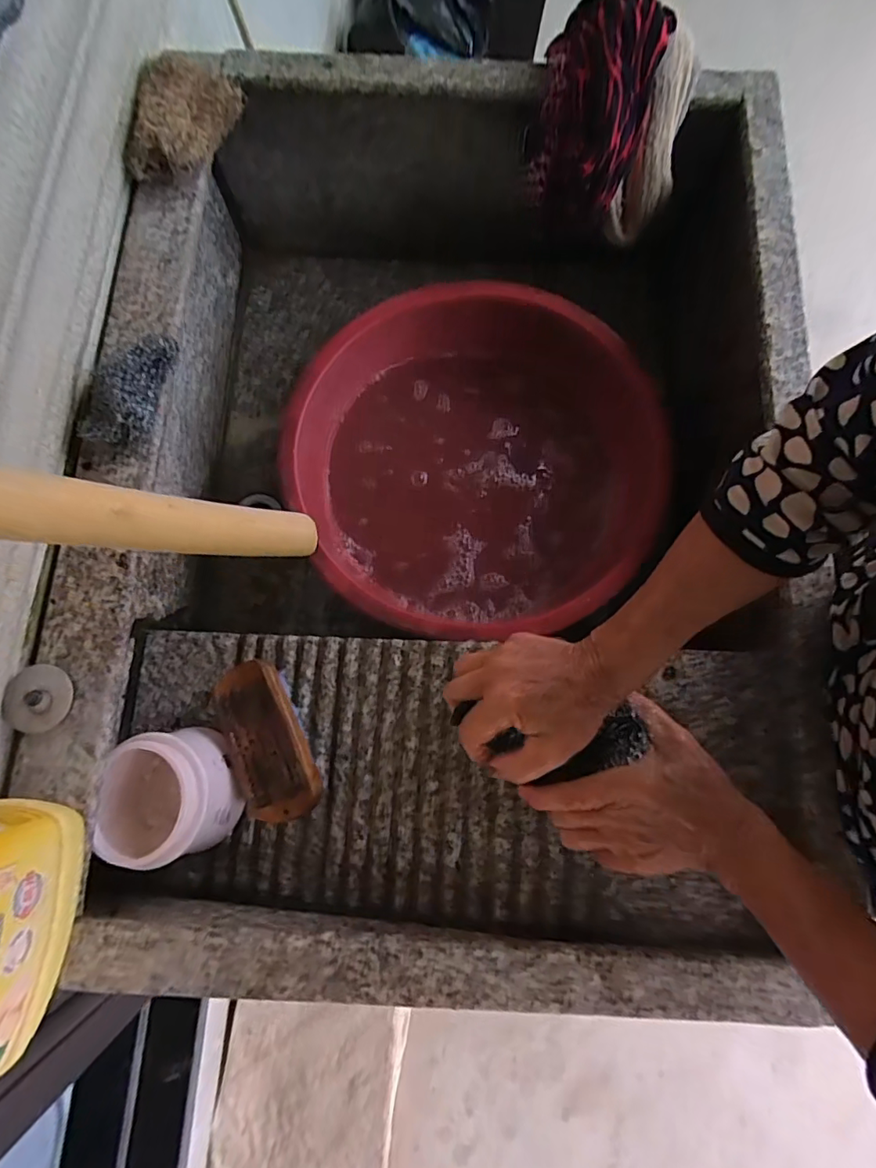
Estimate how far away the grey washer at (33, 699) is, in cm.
37.5
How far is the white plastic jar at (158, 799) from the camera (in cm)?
42.1
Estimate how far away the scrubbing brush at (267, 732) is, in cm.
44.0
